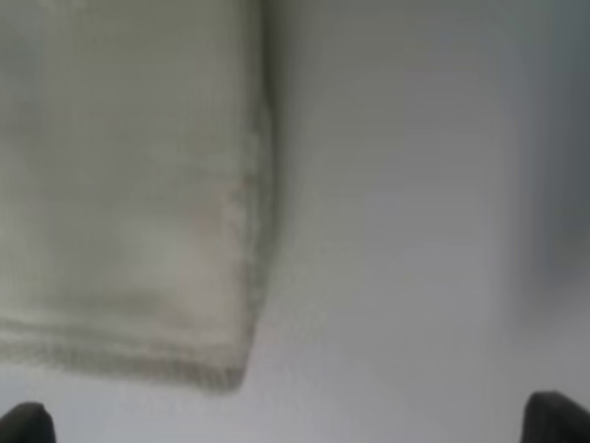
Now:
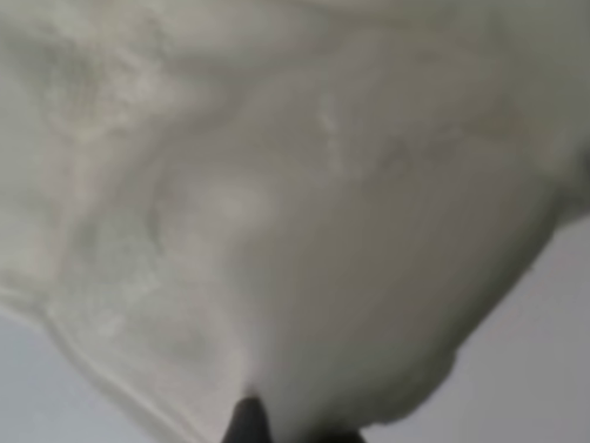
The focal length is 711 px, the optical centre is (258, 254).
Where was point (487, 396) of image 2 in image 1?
[416, 315]
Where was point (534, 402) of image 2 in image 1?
[476, 307]
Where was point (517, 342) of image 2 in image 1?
[436, 235]
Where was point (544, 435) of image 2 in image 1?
[500, 346]
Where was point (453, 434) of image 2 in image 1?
[386, 374]
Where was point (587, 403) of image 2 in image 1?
[544, 291]
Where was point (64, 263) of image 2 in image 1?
out of view
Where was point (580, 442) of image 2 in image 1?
[547, 343]
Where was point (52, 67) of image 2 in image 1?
out of view
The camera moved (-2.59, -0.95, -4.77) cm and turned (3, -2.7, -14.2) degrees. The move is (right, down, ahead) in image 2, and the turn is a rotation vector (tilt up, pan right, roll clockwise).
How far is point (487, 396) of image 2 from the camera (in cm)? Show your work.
Match in image 1: (416, 315)
Lens distortion: small
With the camera's turn undone = (416, 315) rotated by (-3, 2.7, 14.2) degrees = (428, 395)
Parallax in x = 428 − 487 = -59 px
Pixels from centre = 428 − 258 = 170 px
Depth = (focal length × move right − pixels from centre × move ahead) / parallax = (711 × (-2.59) − 170 × (-4.77)) / (-59) = (-1841.49 − (-810.9)) / (-59) = -1030.59 / (-59) = 17.5 cm
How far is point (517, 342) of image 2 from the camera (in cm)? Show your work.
Match in image 1: (436, 235)
Lens distortion: small
With the camera's turn undone = (436, 235) rotated by (-3, 2.7, 14.2) degrees = (467, 321)
Parallax in x = 467 − 517 = -50 px
Pixels from centre = 467 − 258 = 209 px
Depth = (focal length × move right − pixels from centre × move ahead) / parallax = (711 × (-2.59) − 209 × (-4.77)) / (-50) = (-1841.49 − (-996.93)) / (-50) = -844.56 / (-50) = 16.9 cm
